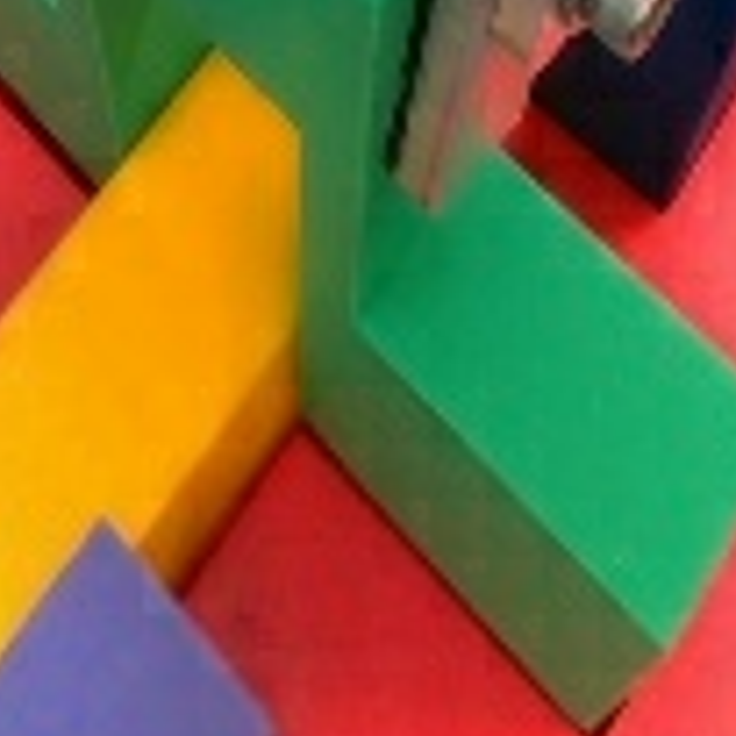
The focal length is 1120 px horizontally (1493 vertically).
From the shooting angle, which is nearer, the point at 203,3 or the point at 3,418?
the point at 203,3

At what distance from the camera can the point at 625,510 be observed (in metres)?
0.16

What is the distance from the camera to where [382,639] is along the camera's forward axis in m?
0.20

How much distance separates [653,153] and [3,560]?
125mm

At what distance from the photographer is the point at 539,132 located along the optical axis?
0.730 feet

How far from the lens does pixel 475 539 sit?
178 mm

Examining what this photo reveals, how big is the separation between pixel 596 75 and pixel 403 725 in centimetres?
9.1

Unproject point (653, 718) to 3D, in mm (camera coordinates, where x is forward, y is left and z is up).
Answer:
(194, -44, -41)

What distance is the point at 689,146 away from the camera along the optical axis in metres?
0.20

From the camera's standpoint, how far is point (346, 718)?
0.630 ft

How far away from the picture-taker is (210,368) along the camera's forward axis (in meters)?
0.18

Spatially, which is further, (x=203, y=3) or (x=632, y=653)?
(x=632, y=653)

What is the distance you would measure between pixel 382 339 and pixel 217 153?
0.140 feet

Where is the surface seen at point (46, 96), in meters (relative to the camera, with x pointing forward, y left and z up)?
(0.208, 0.062, 0.039)

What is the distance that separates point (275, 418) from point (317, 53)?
78 mm

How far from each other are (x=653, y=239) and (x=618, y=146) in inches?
0.57

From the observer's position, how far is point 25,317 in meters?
0.18

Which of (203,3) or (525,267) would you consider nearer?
(203,3)

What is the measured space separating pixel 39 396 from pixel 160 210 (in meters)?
0.03

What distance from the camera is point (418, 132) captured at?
134 mm

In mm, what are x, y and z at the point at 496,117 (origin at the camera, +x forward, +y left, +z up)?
(134, -15, 22)
